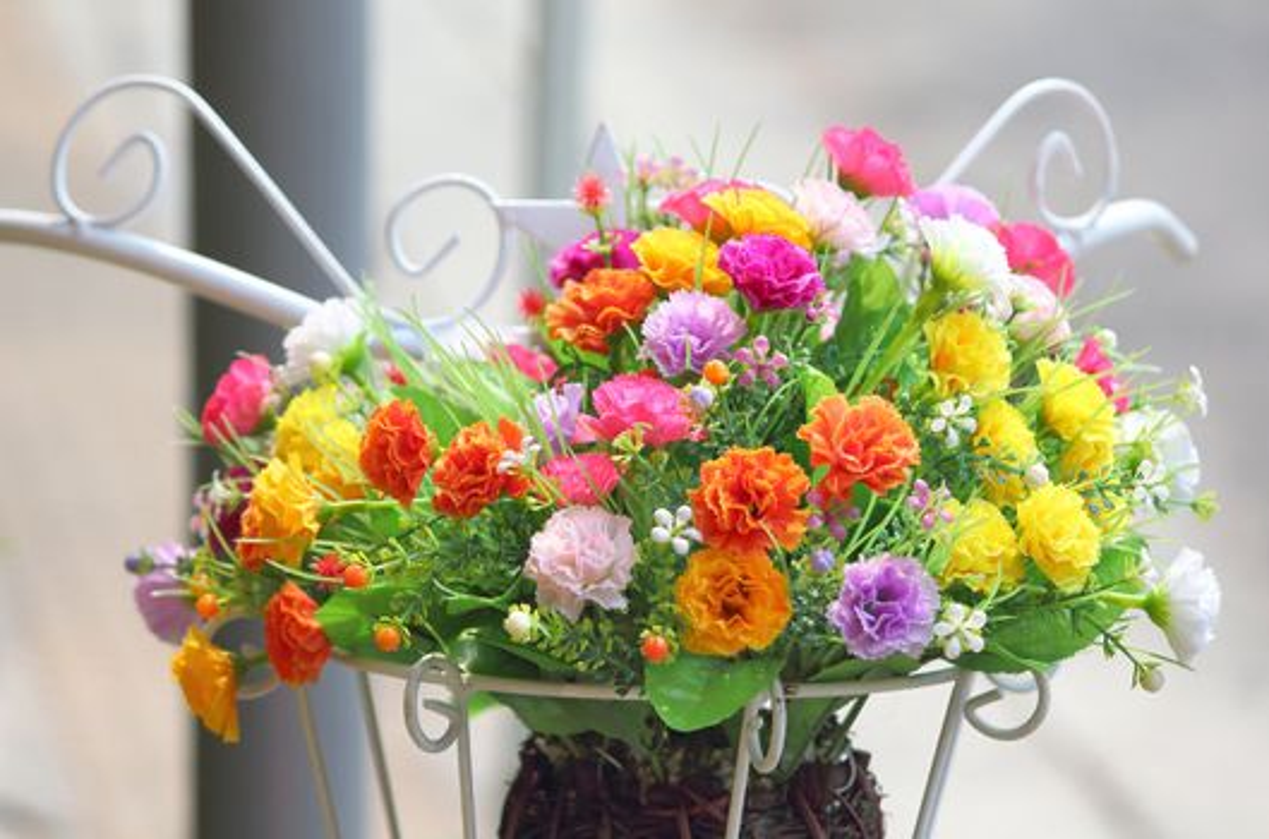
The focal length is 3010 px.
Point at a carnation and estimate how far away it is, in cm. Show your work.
Location: (1186, 605)
Endpoints: (1186, 547), (1186, 662)
Span in pixels = 662 − 547 = 115 px
Real span ≈ 3.8 cm
Distance from the camera = focal length × real span / span in pixels = 3010 × 3.8 / 115 = 99.5 cm
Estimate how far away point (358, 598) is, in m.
0.996
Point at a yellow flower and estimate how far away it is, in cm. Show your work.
Location: (756, 216)
Endpoints: (701, 200), (809, 228)
Span in pixels = √((809 − 701)² + (228 − 200)²) = 112 px
Real span ≈ 3.7 cm
Distance from the camera = focal length × real span / span in pixels = 3010 × 3.7 / 112 = 99.4 cm
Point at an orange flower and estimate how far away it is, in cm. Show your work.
Location: (752, 499)
Endpoints: (692, 504), (809, 487)
Span in pixels = √((809 − 692)² + (504 − 487)²) = 118 px
Real span ≈ 3.7 cm
Distance from the camera = focal length × real span / span in pixels = 3010 × 3.7 / 118 = 94.4 cm
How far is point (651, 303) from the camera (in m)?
0.993
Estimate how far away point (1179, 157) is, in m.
1.511
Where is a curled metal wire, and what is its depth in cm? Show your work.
Location: (161, 171)
Endpoints: (65, 125), (358, 286)
Span in pixels = √((358 − 65)² + (286 − 125)²) = 334 px
Real span ≈ 12.8 cm
Distance from the camera = focal length × real span / span in pixels = 3010 × 12.8 / 334 = 115.4 cm
